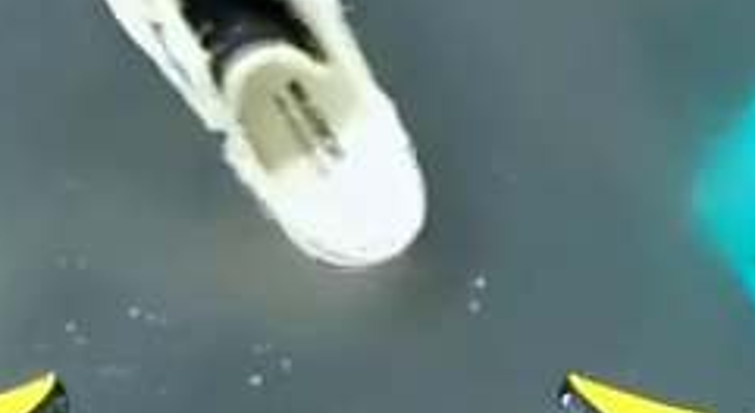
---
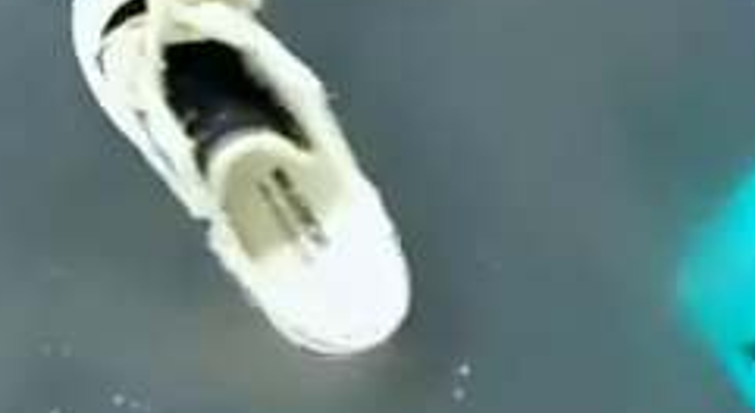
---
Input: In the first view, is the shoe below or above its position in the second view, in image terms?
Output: above
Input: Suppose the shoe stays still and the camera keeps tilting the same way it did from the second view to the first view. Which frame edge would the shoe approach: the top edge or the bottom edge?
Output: the top edge
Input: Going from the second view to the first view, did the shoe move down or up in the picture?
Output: up
